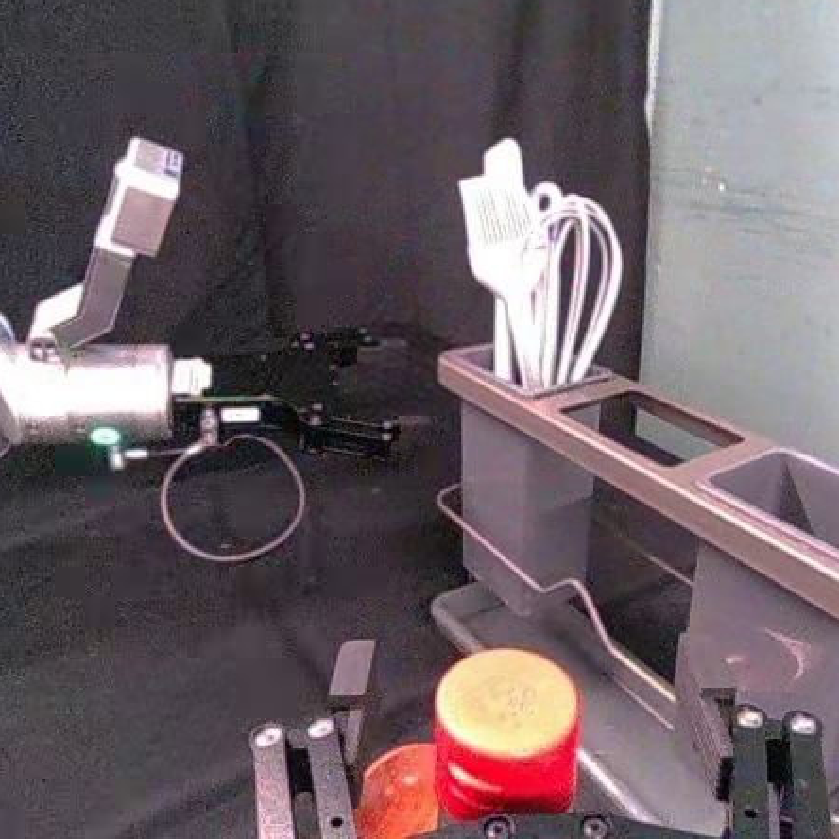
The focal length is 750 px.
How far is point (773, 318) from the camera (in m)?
0.852
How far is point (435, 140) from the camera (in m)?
0.891
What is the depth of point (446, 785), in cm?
14.7
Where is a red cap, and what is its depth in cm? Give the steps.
Location: (511, 736)
Endpoints: (433, 735), (581, 735)
Span in pixels = 581 − 433 = 148 px
True span ≈ 2.9 cm
Distance from the camera = focal length × true span / span in pixels = 750 × 2.9 / 148 = 14.7 cm
